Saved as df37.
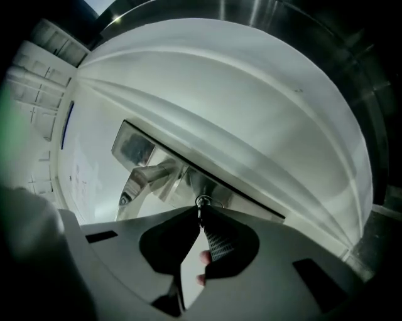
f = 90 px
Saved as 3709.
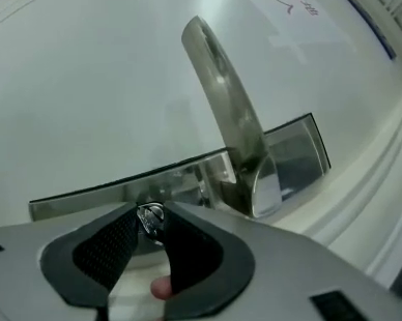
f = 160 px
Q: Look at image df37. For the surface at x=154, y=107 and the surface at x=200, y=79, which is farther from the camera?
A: the surface at x=154, y=107
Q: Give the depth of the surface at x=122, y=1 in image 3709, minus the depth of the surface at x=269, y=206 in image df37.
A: 27 mm
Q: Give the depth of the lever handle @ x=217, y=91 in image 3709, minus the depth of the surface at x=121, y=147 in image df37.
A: -51 mm
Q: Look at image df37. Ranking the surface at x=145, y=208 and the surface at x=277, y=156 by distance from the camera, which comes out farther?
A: the surface at x=145, y=208
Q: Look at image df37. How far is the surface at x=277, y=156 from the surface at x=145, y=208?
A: ~211 mm
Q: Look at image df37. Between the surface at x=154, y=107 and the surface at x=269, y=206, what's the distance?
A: ~207 mm
